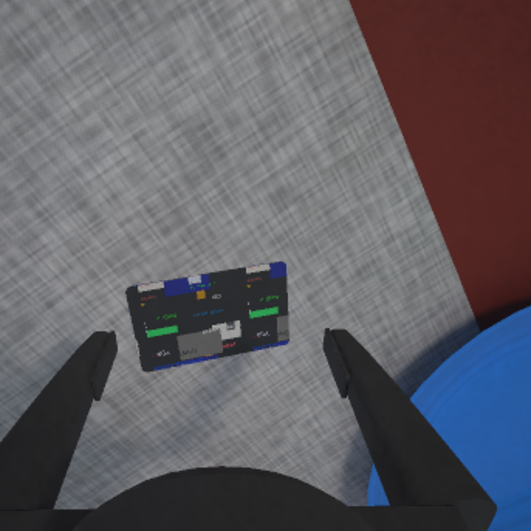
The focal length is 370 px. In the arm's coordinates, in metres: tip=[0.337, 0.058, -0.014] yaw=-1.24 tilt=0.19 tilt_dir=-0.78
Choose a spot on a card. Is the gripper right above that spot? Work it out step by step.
Card: at (209, 315)
Going straight down, the gripper lands at: (204, 286)
Error right in the image ≈ 0.002 m
Error up in the image ≈ -0.018 m
Image right, in the arm's axes = (cos(yaw), sin(yaw)) = (cos(-1.24), sin(-1.24)) = (0.325, -0.946)
Image up, in the arm's axes = (-sin(yaw), cos(yaw)) = (0.946, 0.325)
Move = error right × image right + error up × image up = 0.002 × (0.325, -0.946) + (-0.018) × (0.946, 0.325) = (-0.016, -0.008) m
New position = tip + move = (0.337, 0.058) + (-0.016, -0.008) = (0.321, 0.050) m
Length of the move = √((-0.016)² + (-0.008)²) = 0.018 m
Lined up (within 0.02 m)? 0.018 < 0.02, so yes
